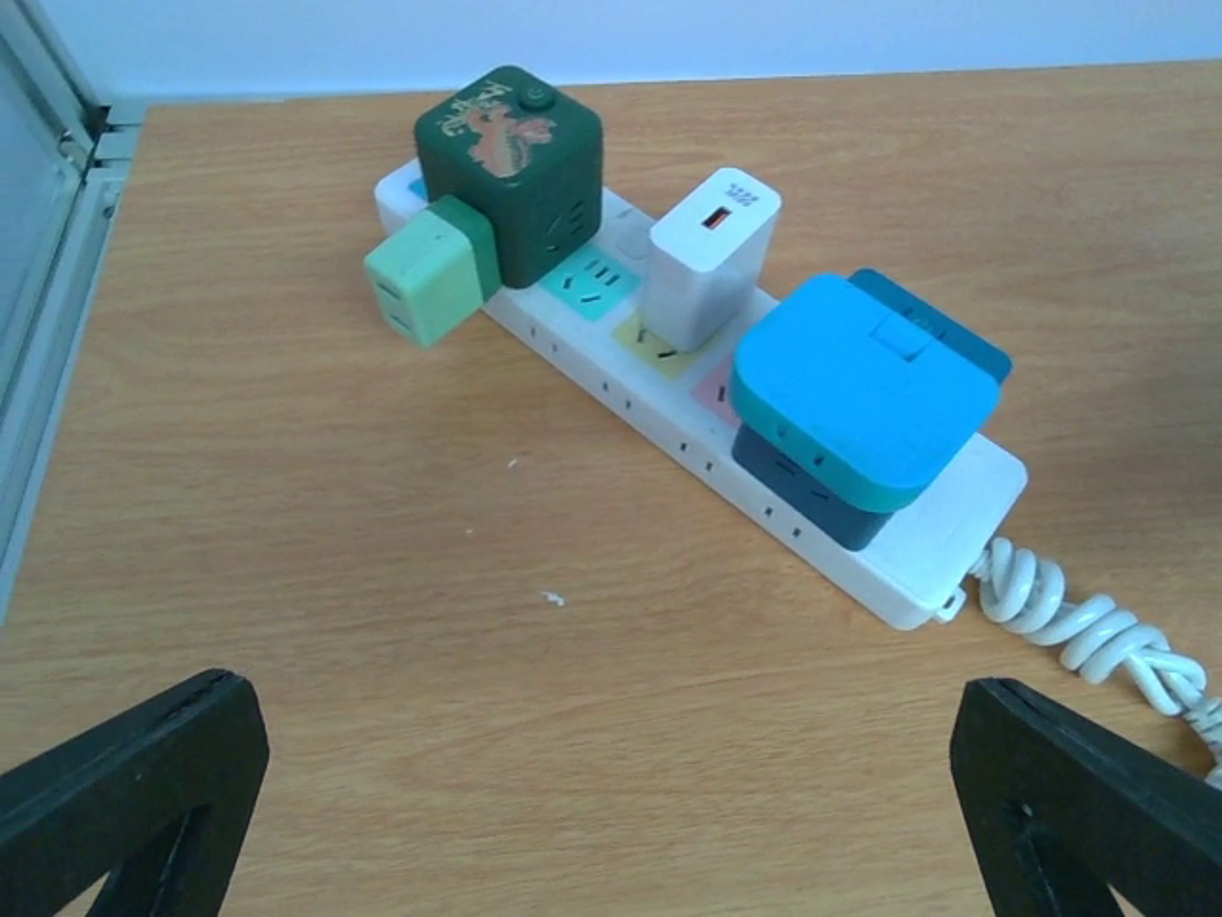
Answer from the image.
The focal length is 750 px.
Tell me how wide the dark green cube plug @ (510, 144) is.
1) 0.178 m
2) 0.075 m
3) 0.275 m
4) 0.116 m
2) 0.075 m
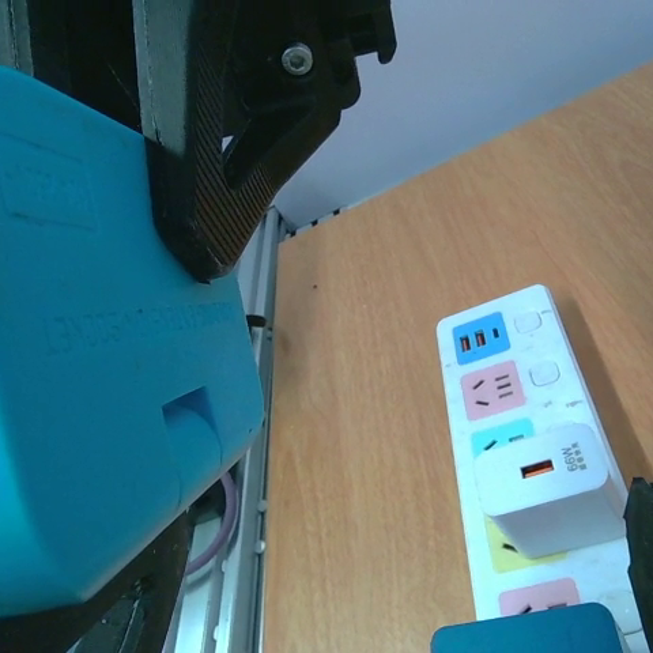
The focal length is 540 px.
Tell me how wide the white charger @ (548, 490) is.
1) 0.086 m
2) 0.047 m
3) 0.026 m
2) 0.047 m
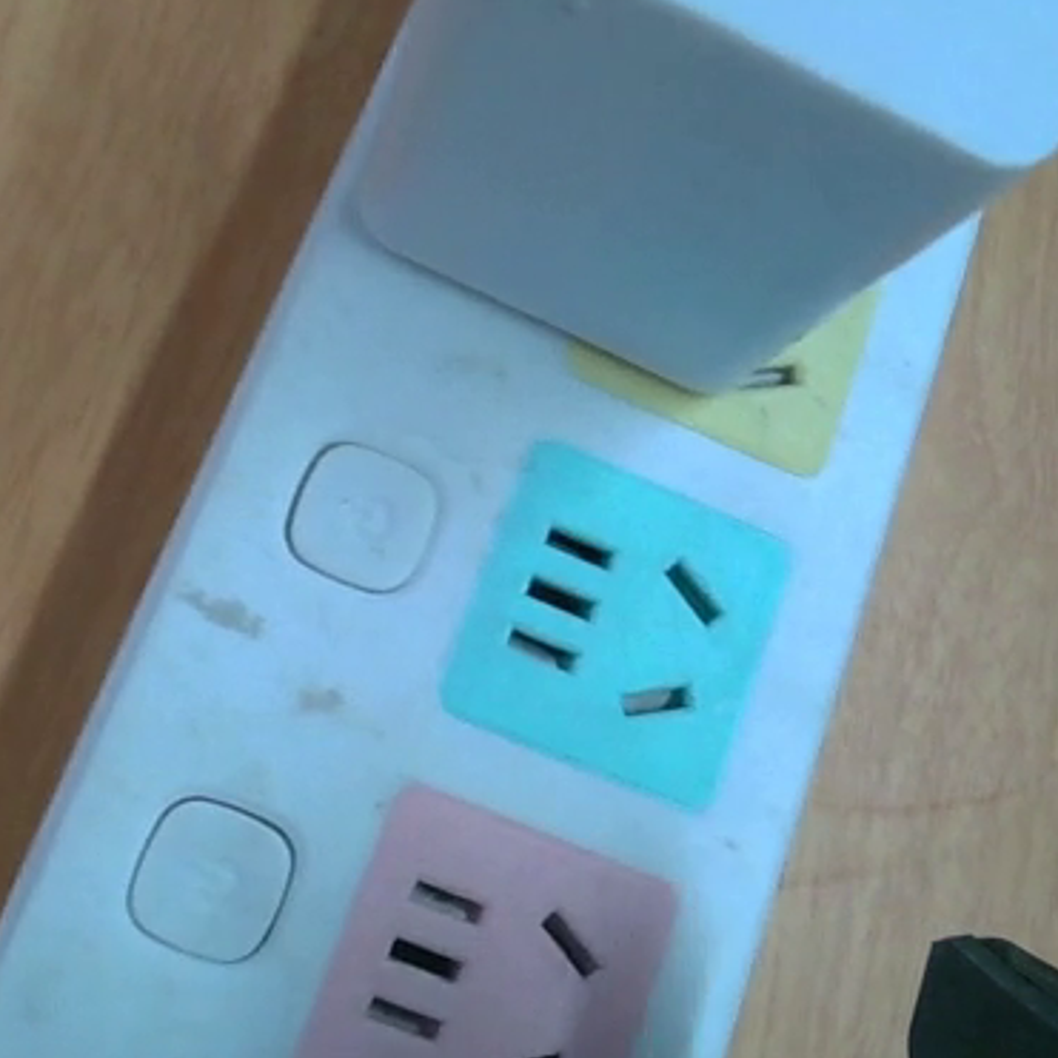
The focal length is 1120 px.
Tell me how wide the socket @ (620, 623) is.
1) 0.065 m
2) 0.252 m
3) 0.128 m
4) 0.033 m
4) 0.033 m
